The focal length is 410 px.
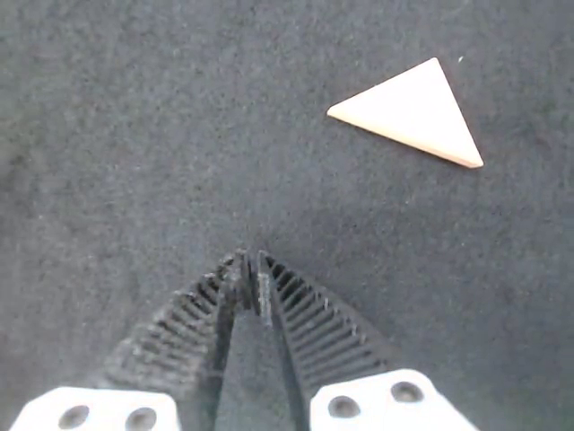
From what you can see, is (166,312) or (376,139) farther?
(376,139)

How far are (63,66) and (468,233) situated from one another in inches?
5.42

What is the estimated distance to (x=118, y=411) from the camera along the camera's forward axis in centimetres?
7.2

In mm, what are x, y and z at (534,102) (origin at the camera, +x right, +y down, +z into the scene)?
(80, -34, 130)

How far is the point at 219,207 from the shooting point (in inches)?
5.12

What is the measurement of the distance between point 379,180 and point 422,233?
22 mm

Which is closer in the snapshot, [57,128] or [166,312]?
[166,312]

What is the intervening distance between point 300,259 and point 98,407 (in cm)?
7.3

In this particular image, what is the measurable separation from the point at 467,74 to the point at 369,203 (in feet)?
0.17

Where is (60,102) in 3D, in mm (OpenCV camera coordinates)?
(-68, -33, 126)

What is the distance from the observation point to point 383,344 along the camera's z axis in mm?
91

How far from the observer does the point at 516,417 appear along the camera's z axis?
5.38 inches

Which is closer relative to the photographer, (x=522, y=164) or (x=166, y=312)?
(x=166, y=312)

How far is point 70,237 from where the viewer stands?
0.13 meters

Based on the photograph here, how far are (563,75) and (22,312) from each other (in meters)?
0.19

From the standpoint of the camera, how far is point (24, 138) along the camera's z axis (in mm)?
127

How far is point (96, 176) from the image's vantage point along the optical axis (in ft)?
0.42

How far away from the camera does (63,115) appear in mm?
127

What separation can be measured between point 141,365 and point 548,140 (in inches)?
5.33

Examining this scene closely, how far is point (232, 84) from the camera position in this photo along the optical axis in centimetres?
12.7

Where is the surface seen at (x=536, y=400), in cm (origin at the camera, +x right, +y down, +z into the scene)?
(8.6, 6.5, 13.7)
